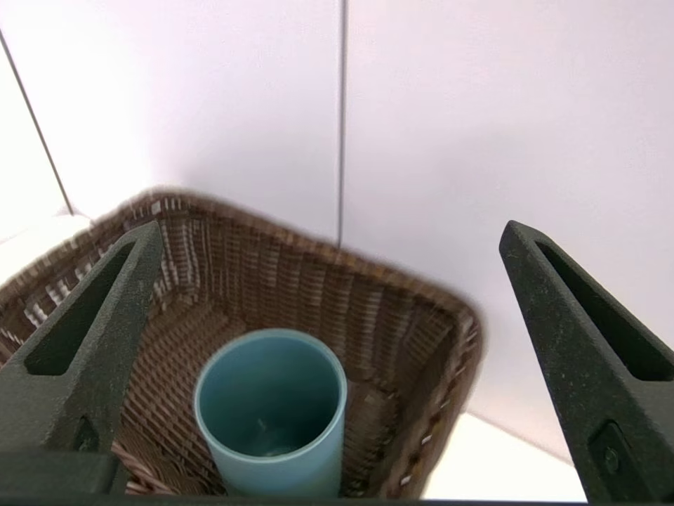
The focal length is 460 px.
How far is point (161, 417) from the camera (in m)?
0.336
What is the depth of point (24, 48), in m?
0.450
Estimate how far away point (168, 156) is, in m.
0.403
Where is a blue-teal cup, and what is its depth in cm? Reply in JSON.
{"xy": [269, 401], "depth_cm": 27.6}
